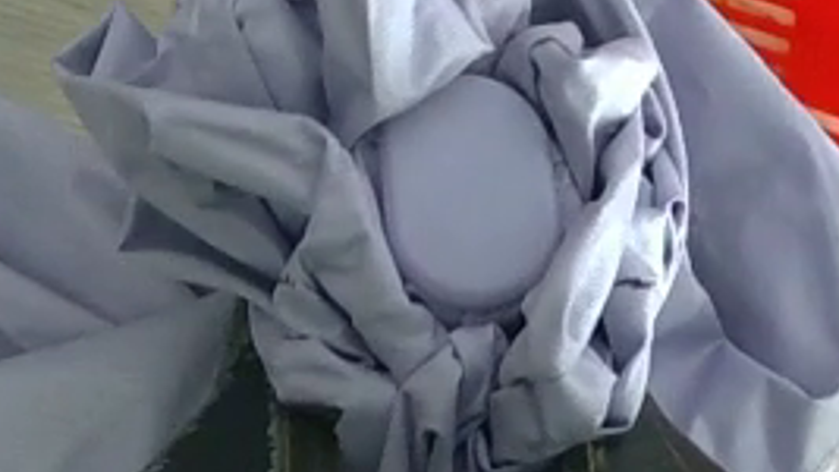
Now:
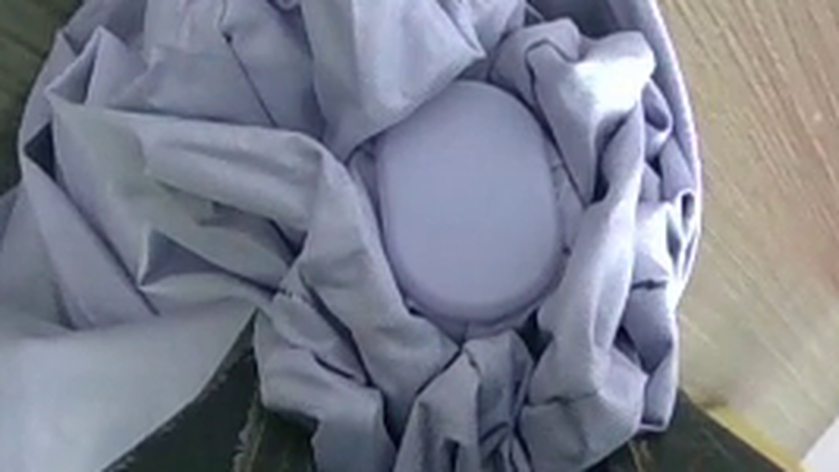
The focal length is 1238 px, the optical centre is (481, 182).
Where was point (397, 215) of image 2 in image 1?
moved
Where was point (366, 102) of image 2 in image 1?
moved
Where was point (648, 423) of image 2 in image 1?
on the gripper
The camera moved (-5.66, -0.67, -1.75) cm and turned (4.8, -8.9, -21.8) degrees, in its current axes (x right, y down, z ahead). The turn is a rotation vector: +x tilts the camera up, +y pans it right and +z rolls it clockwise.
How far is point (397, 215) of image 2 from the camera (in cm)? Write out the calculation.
Same point in image 1: it moved, so can't triangulate
Depth ≈ 11.6 cm
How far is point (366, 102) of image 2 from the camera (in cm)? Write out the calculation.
Same point in image 1: it moved, so can't triangulate
Depth ≈ 11.7 cm
